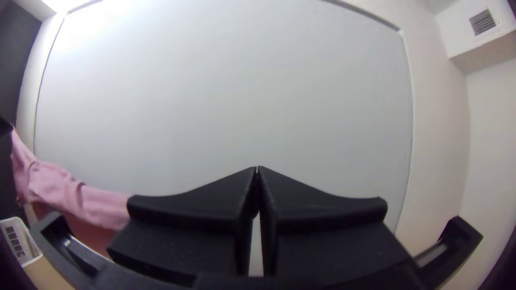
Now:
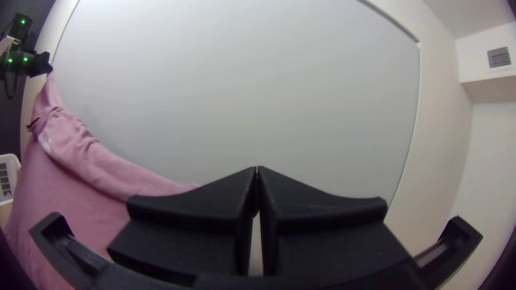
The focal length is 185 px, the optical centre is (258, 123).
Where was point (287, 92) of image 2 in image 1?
[269, 121]
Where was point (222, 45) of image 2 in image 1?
[188, 83]
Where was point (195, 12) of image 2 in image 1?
[154, 51]
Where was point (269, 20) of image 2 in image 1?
[233, 43]
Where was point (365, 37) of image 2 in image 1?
[344, 38]
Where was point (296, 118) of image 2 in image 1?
[285, 147]
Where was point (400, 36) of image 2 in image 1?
[381, 26]
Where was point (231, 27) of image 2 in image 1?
[194, 61]
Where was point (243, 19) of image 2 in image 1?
[205, 49]
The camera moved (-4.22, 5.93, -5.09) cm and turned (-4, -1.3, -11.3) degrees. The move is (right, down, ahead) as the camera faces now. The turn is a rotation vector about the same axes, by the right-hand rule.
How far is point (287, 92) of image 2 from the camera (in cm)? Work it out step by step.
Match in image 1: (269, 121)
Lens distortion: small
Without the rotation = (269, 121) rotated by (4, 1.3, 11.3) degrees = (275, 111)
Disparity in y = 111 - 92 = 19 px
Pixels from centre = 111 - 123 = -12 px
Depth = (focal length × move down - pixels from centre × move ahead) / disparity = (185 × 5.93 - (-12) × (-5.09)) / 19 = (1097.05 - 61.08) / 19 = 1035.97 / 19 = 54.5 cm
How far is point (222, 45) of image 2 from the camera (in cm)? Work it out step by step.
Match in image 1: (188, 83)
Lens distortion: too large to triangulate
Depth by eye ≈ 50.7 cm
